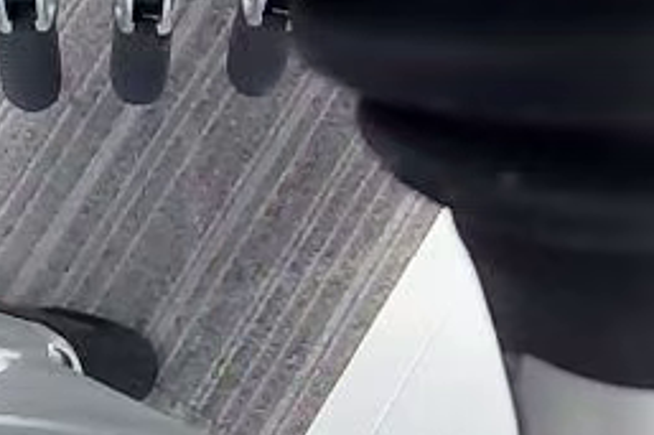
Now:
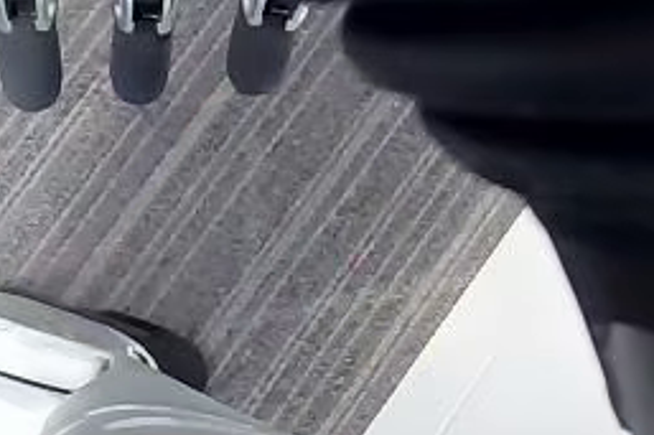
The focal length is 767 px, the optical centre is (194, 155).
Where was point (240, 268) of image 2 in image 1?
[183, 254]
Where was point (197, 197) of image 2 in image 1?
[134, 185]
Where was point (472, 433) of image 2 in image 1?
[419, 401]
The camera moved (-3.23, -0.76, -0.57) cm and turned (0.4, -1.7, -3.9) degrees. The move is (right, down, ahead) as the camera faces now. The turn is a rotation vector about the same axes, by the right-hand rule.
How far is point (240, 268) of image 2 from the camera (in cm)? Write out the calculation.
Same point in image 1: (183, 254)
Lens distortion: small
Corrected for the turn = (183, 254) rotated by (-0.4, 1.7, 3.9) degrees = (199, 259)
Disparity in x = 199 − 240 = -41 px
Pixels from centre = 199 − 194 = 5 px
Depth = (focal length × move right − pixels from centre × move ahead) / disparity = (767 × (-3.23) − 5 × (-0.57)) / (-41) = (-2477.41 − (-2.85)) / (-41) = -2474.56 / (-41) = 60.4 cm
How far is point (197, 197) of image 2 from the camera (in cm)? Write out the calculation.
Same point in image 1: (134, 185)
Lens distortion: small
Corrected for the turn = (134, 185) rotated by (-0.4, 1.7, 3.9) degrees = (155, 187)
Disparity in x = 155 − 197 = -42 px
Pixels from centre = 155 − 194 = -39 px
Depth = (focal length × move right − pixels from centre × move ahead) / disparity = (767 × (-3.23) − (-39) × (-0.57)) / (-42) = (-2477.41 − 22.23) / (-42) = -2499.64 / (-42) = 59.5 cm
